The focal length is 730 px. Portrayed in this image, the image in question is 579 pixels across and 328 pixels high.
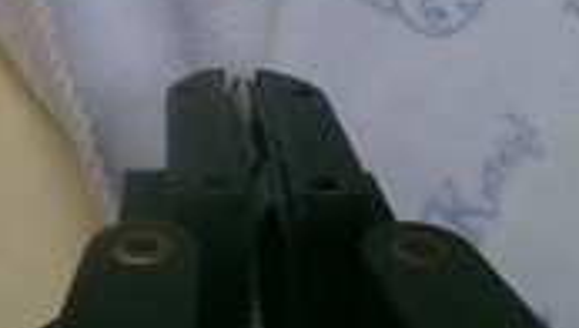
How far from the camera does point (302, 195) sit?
0.254 ft

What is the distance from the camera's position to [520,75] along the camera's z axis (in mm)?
144

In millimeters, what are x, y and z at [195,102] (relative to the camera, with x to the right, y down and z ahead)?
(-12, -8, 95)

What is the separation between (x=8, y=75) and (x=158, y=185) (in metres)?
0.032

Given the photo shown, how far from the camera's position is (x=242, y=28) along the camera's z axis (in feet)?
0.383

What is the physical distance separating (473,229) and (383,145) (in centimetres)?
1.9

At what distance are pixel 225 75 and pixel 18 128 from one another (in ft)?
0.107

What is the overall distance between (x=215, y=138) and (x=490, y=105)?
0.068 meters

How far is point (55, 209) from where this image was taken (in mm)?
105

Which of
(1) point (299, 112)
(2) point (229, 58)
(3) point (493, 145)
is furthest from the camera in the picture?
(3) point (493, 145)

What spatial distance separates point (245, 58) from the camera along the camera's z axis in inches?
4.52

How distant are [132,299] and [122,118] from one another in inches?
1.83

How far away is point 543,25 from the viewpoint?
6.07 inches

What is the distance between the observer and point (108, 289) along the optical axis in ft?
0.211

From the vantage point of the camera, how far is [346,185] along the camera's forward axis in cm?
7.9

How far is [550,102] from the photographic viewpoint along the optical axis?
0.143 metres

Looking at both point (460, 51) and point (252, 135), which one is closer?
point (252, 135)

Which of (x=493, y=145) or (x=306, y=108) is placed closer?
(x=306, y=108)

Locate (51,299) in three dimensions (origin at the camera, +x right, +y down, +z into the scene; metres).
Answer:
(-0.035, 0.020, 0.107)

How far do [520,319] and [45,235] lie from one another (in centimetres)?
7.0

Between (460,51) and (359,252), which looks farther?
(460,51)

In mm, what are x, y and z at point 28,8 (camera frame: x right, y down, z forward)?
(-35, -21, 93)

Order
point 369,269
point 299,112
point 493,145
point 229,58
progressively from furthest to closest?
point 493,145 > point 229,58 > point 299,112 > point 369,269
